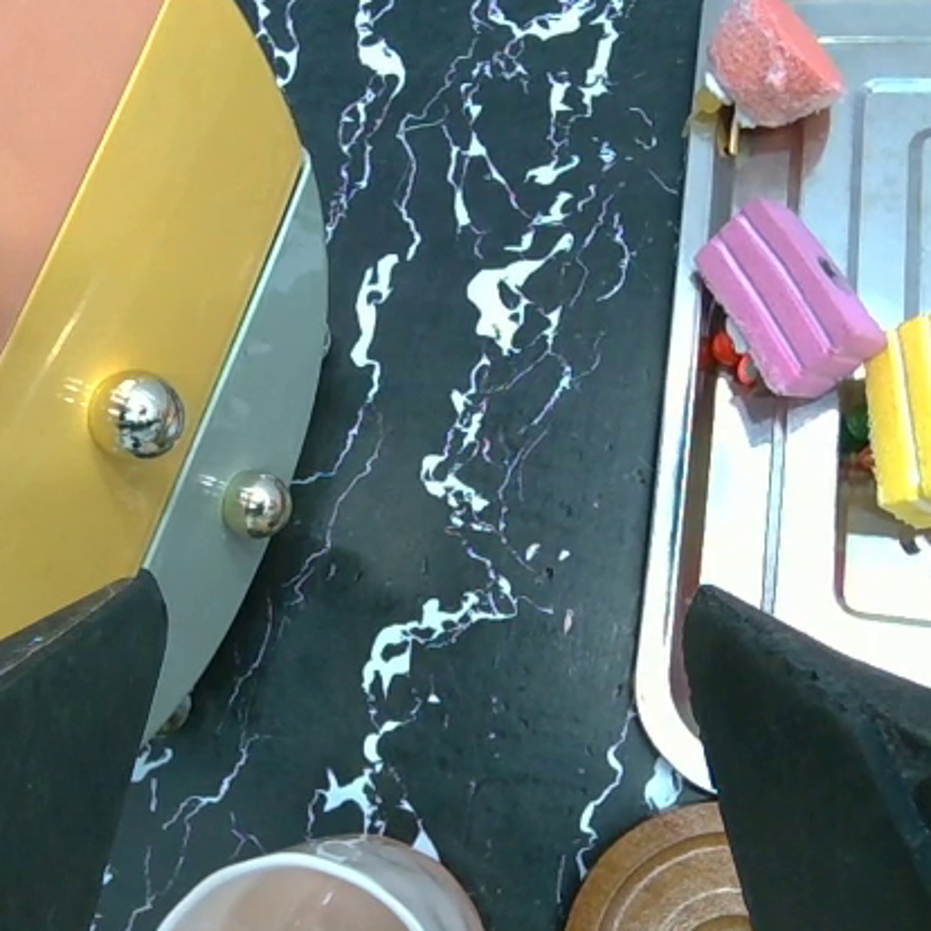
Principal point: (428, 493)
Operator: Find the displacement vector from the gripper fingertips to the pink sweet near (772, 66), in millimeters, with components along the camera axes, x right, y forward, z up.
Robot: (126, 165, 173)
